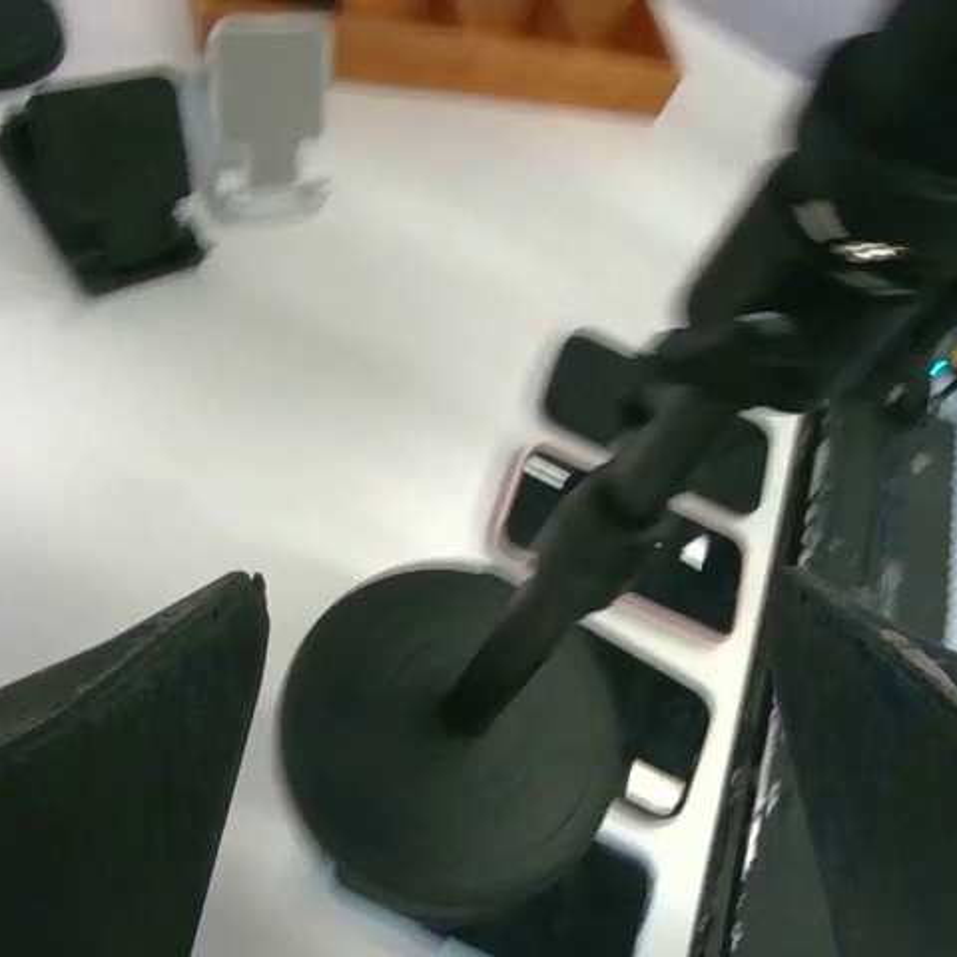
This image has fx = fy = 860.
[INFO] range to the phone stand at (90,148) from gripper tips: 0.364 m
